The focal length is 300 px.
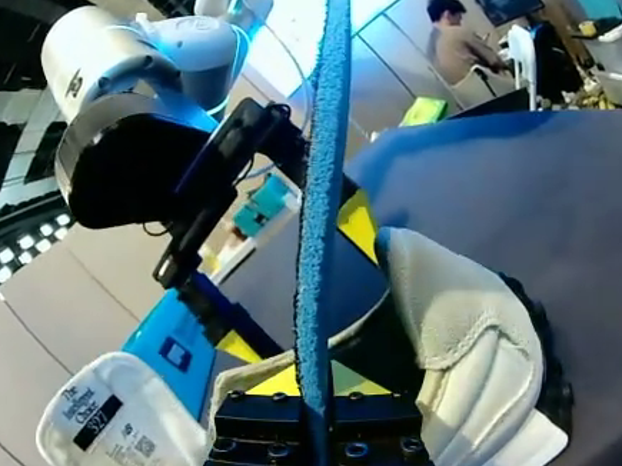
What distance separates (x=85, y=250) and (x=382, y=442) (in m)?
2.764

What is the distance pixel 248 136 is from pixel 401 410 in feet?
0.440

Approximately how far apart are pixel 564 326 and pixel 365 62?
6.904ft

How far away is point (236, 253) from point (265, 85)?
1232mm

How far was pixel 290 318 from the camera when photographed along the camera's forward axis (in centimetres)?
40.5

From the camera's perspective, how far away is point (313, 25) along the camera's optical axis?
4.930 ft

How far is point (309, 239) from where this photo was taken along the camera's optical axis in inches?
2.99

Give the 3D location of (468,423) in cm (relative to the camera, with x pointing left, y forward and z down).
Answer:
(-4.9, 7.2, 6.0)

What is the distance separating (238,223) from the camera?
66.85 inches

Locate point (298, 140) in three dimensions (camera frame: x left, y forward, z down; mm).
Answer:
(7, 152, -48)

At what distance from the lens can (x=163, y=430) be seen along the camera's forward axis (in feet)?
0.391

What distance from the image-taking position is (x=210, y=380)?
0.437m

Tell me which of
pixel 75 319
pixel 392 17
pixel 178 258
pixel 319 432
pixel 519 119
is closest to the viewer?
pixel 319 432

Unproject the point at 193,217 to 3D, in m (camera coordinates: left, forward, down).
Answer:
(0.068, 0.167, -0.009)

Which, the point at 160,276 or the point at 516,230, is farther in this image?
the point at 516,230

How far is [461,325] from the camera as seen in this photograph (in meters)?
0.074

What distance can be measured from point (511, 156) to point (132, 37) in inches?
15.39

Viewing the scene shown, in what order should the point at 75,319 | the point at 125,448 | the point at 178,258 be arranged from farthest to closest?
1. the point at 75,319
2. the point at 178,258
3. the point at 125,448

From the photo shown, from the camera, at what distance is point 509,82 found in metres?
1.293

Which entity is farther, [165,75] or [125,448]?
[165,75]

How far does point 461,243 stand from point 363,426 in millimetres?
226

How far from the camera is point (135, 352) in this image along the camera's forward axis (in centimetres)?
36.3

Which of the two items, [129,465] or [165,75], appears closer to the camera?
[129,465]
